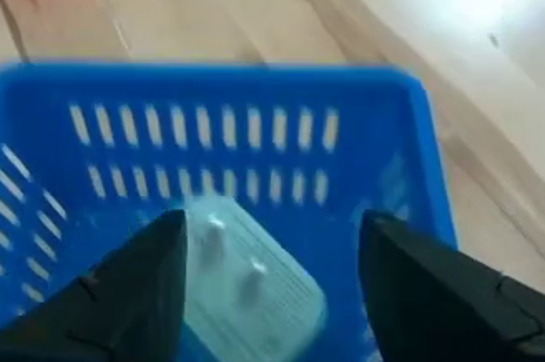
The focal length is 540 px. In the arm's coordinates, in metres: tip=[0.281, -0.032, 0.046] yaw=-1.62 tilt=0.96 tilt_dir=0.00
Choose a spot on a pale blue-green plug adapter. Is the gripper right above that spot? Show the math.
Pale blue-green plug adapter: pixel (243, 298)
Spot straight below the gripper: (281, 274)
Offset right in the image ≈ -0.009 m
Offset up in the image ≈ -0.005 m
Image right, in the arm's axes = (cos(yaw), sin(yaw)) = (cos(-1.62), sin(-1.62)) = (-0.049, -0.999)
Image up, in the arm's axes = (-sin(yaw), cos(yaw)) = (0.999, -0.049)
Move = offset right · image right + offset up · image up = -0.009 · (-0.049, -0.999) + (-0.005) · (0.999, -0.049) = (-0.005, 0.009) m
Target = tip + move = (0.281, -0.032) + (-0.005, 0.009) = (0.276, -0.023) m
Distance to move = √((-0.005)² + 0.009²) = 0.010 m
Lined up (within 0.02 m)? 0.010 < 0.02, so yes
